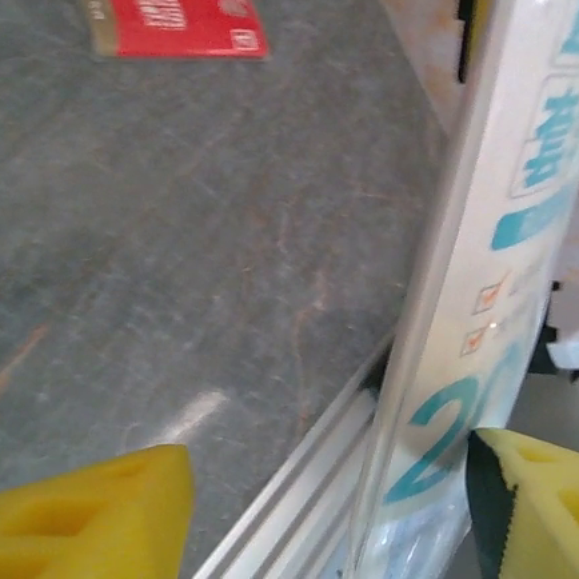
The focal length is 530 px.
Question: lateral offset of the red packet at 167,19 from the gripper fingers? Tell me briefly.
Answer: Should be 12.8 cm left.

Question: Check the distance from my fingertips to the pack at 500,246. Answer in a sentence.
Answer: That's about 5.0 cm.

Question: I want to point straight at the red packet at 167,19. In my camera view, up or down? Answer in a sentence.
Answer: I'd say up.

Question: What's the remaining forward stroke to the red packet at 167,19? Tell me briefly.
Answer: Something like 38.4 cm.

